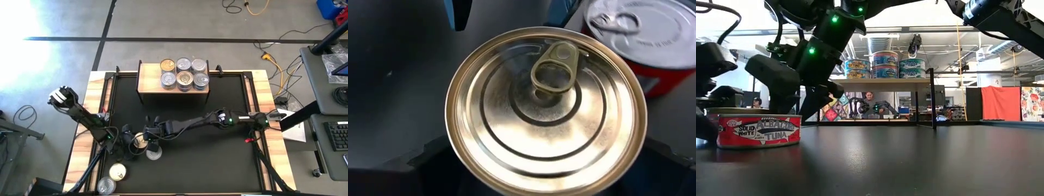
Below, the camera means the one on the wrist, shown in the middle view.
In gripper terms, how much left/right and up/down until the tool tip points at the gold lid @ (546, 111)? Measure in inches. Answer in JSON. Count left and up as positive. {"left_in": 0.0, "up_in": 0.9}
